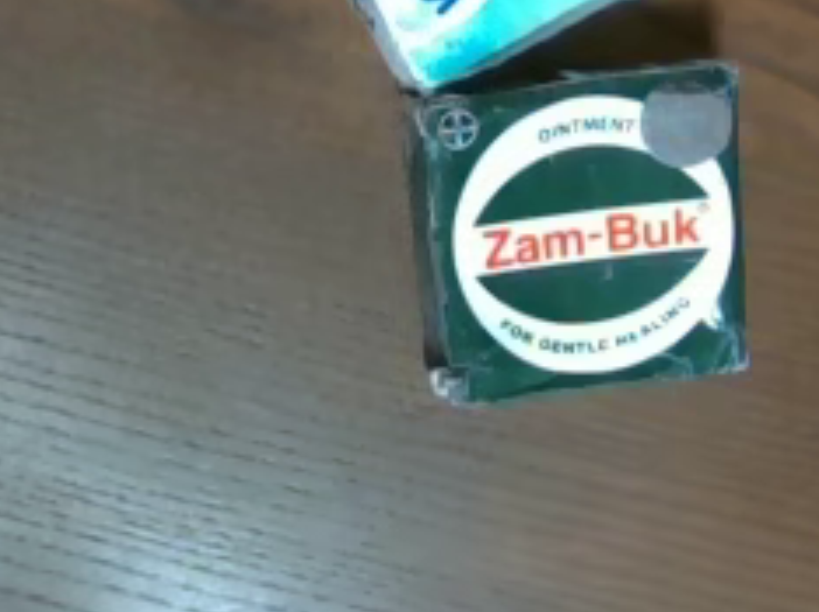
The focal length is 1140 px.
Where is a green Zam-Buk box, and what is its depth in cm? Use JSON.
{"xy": [575, 194], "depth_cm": 22.3}
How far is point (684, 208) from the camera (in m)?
0.223
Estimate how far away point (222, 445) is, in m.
0.255
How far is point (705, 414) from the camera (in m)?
0.258
